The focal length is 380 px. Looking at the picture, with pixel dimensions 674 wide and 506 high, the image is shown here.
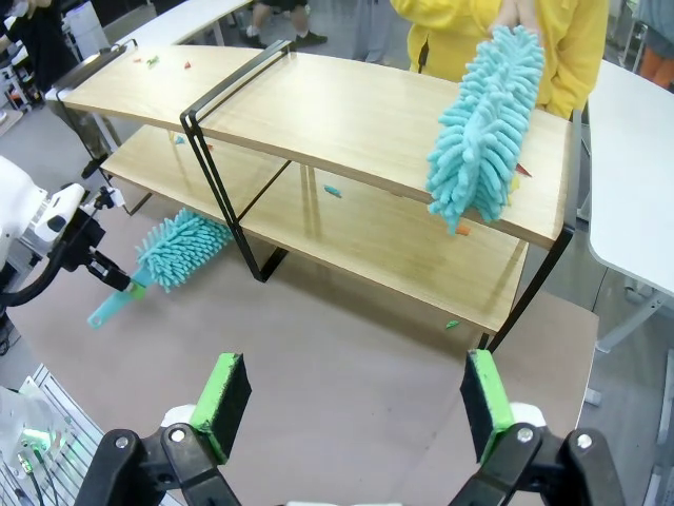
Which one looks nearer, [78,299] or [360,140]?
[360,140]

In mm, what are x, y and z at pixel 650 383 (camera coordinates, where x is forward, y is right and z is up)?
(1088, 1267, -469)

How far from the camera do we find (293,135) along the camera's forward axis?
489 millimetres

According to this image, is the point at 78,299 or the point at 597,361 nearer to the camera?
the point at 78,299

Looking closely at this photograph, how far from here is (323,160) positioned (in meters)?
0.452

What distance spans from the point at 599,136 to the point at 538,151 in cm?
70.4

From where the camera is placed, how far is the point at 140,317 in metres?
0.780

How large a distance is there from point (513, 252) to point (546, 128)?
22.9 centimetres

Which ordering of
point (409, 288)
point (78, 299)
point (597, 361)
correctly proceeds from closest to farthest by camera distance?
point (409, 288) → point (78, 299) → point (597, 361)

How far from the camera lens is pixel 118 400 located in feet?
2.144

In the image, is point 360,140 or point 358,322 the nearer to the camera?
point 360,140

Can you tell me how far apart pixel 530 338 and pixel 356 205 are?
16.57 inches

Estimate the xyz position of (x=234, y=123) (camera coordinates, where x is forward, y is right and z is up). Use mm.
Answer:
(529, -143, 208)

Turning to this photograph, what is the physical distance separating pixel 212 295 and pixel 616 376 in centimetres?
145.2

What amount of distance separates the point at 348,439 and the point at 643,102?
144.8 cm

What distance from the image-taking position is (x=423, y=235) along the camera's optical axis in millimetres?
652

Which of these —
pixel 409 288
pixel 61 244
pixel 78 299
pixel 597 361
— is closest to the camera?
pixel 61 244

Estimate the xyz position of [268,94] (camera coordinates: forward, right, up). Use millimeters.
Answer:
(569, -101, 273)

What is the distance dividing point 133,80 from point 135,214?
18.11 inches

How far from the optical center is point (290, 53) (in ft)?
2.151

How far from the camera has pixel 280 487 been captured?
21.41 inches

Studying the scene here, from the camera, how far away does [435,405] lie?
0.595 meters

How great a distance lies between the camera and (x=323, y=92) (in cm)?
55.1
